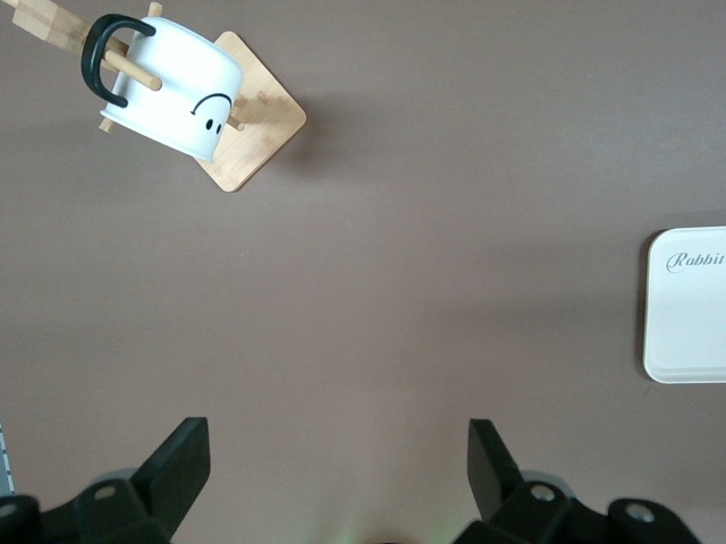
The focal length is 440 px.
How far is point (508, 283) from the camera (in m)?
0.626
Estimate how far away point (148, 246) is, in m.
0.664
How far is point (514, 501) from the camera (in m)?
0.103
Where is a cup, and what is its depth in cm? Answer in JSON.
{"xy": [171, 84], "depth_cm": 34.0}
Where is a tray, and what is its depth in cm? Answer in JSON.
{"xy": [685, 307], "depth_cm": 60.6}
